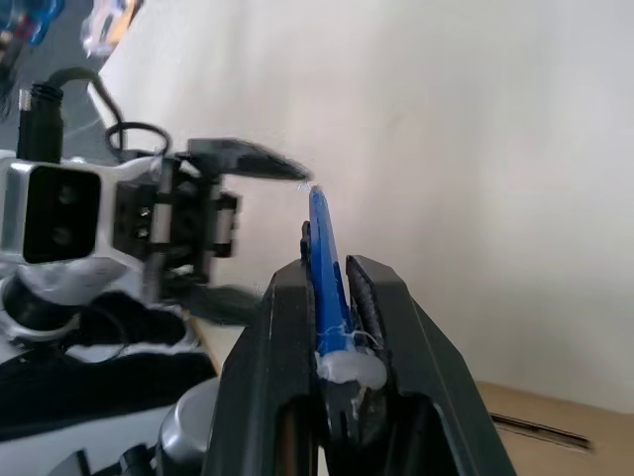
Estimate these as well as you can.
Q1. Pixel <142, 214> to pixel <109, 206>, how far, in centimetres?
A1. 1.4

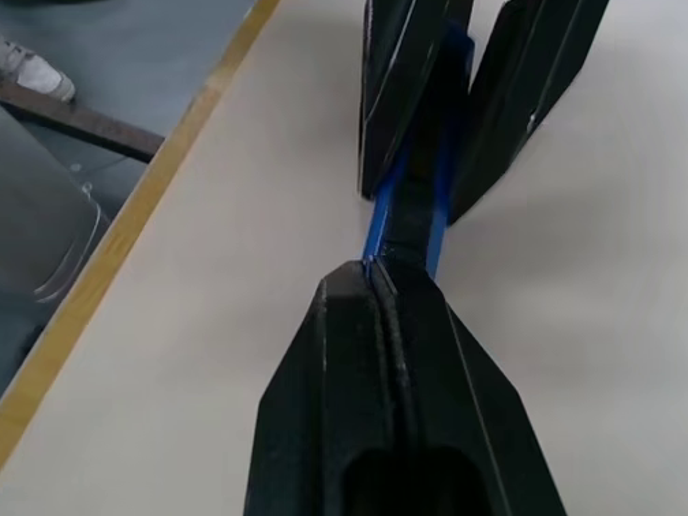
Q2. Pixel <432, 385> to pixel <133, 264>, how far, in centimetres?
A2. 8.8

